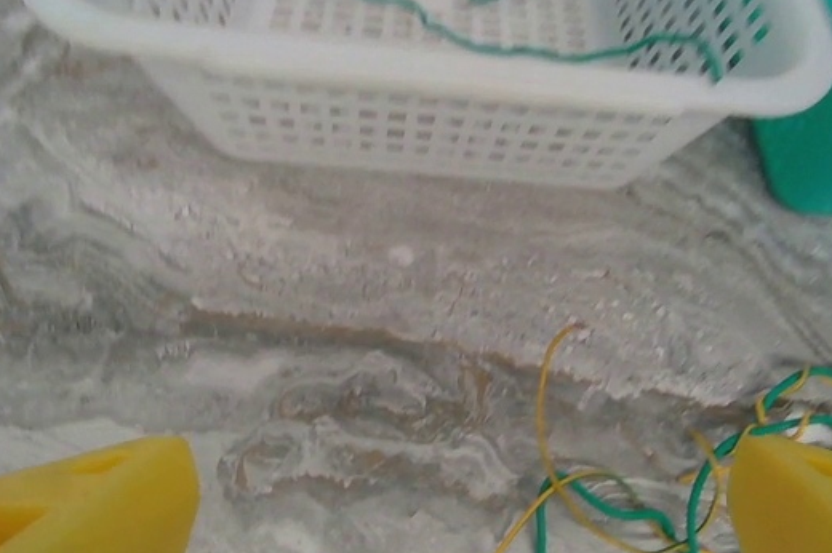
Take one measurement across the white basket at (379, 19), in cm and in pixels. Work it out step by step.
Real span ≈ 25.2 cm
Edge pixels: (42, 19), (829, 19)
Apparent span = 829 - 42 = 787 px
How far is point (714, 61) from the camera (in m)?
0.25
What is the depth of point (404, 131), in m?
0.23
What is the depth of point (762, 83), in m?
0.20
